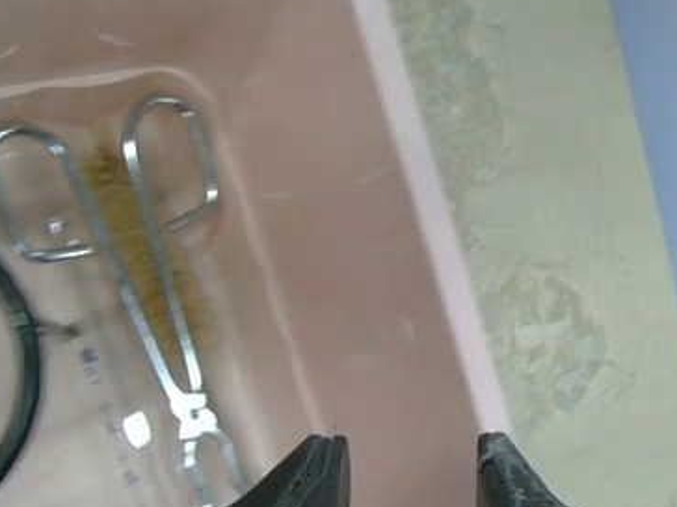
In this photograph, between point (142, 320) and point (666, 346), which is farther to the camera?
point (666, 346)

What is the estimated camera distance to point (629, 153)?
1.534 feet

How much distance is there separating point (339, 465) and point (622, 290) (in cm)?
36.0

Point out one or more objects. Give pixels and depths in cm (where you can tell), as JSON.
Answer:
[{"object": "brown brush", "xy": [140, 244], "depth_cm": 33.7}, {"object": "black wire ring", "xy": [32, 376]}, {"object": "pink bin", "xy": [359, 294], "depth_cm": 26.6}]

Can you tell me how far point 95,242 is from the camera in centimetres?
33.0

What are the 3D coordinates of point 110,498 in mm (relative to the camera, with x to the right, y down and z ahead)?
(-87, 96, 318)

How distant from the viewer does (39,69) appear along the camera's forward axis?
281mm

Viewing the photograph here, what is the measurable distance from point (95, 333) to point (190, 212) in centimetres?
6.2

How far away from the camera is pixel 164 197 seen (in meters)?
0.34

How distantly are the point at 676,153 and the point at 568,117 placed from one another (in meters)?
0.08

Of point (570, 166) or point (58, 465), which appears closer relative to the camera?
point (58, 465)

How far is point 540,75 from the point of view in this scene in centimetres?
44.4

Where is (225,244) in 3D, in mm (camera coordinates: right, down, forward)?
(-46, -3, 348)

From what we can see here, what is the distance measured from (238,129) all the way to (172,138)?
0.140 ft

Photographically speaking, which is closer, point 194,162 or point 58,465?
point 58,465

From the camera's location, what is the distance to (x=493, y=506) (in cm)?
10.3

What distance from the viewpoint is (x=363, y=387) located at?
284mm

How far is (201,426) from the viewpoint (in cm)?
33.6
